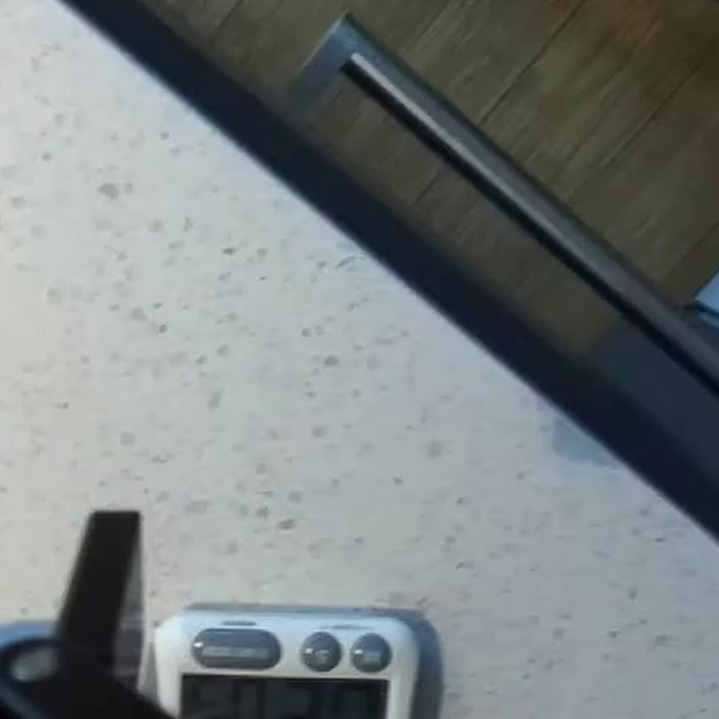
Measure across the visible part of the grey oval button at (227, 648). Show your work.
Physical size: about 2.7 cm
Opposite edges: (191, 648), (279, 648)
Size in pixels = 279 - 191 = 88 px
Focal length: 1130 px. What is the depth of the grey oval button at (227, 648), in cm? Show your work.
Distance from the camera = focal length * physical size / size in pixels = 1130 * 2.7 / 88 = 34.7 cm
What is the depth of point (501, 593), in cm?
35.3
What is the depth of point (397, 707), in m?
0.344
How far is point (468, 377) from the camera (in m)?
0.331
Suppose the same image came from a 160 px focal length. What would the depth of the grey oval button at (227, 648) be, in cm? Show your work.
Distance from the camera = focal length * physical size / size in pixels = 160 * 2.7 / 88 = 4.9 cm
